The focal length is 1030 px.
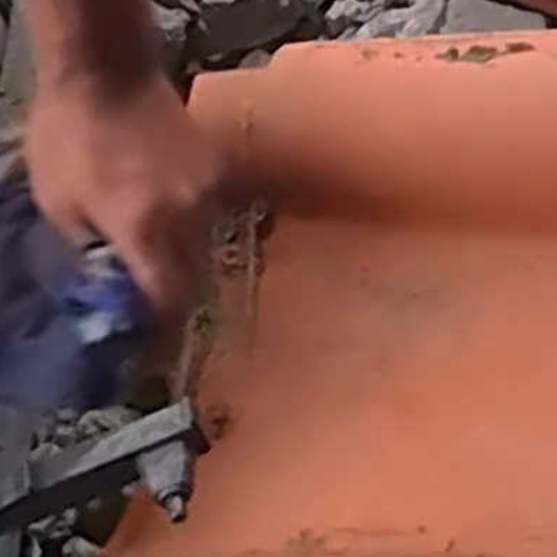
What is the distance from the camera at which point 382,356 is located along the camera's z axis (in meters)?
0.56

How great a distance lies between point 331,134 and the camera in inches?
23.09

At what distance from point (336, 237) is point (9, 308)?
0.609ft

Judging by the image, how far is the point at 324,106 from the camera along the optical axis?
586 mm

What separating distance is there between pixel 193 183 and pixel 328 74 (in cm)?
14.0

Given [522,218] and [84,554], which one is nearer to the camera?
[522,218]

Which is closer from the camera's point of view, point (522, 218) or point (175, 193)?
point (175, 193)

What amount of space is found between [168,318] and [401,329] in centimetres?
14.1

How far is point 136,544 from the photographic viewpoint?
497 mm

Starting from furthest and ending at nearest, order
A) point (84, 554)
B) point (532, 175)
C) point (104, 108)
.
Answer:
point (84, 554)
point (532, 175)
point (104, 108)

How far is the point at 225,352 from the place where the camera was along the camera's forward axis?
0.58 metres

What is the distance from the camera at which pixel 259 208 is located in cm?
59.1

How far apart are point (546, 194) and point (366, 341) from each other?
12.6 centimetres

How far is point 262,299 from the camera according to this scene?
585 mm

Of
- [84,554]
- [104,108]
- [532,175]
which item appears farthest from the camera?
[84,554]

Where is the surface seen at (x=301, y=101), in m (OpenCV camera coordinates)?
(0.013, -0.102, 0.589)

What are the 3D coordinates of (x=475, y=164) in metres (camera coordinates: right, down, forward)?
(0.109, -0.063, 0.562)

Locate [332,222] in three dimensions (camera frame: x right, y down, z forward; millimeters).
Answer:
(31, -32, 584)

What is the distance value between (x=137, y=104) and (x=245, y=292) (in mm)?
149

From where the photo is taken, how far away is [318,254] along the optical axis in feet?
1.91

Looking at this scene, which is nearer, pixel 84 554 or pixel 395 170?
pixel 395 170

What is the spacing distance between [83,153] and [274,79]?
15.7 cm

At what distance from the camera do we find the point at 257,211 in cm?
59.2
